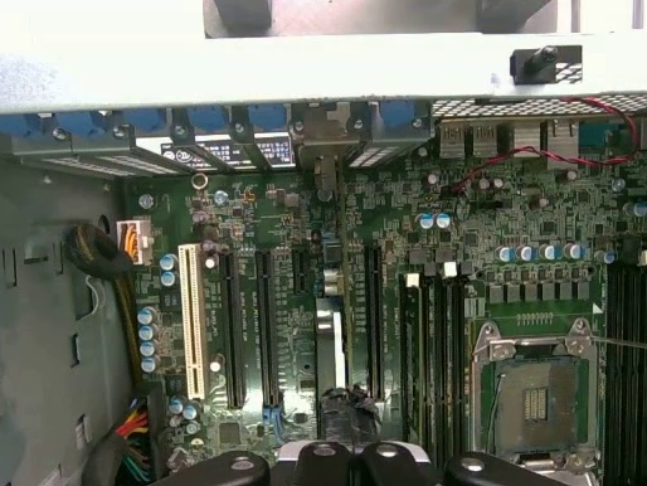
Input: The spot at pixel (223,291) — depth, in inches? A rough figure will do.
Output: 11 inches
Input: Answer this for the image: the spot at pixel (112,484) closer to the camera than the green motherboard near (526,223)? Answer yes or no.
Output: yes
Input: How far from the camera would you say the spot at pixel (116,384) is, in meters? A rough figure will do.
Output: 0.26 meters
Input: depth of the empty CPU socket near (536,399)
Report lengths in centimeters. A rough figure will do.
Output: 29 centimeters
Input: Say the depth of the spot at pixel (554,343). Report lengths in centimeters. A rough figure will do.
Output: 29 centimeters
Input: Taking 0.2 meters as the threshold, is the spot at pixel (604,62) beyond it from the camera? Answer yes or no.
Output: no
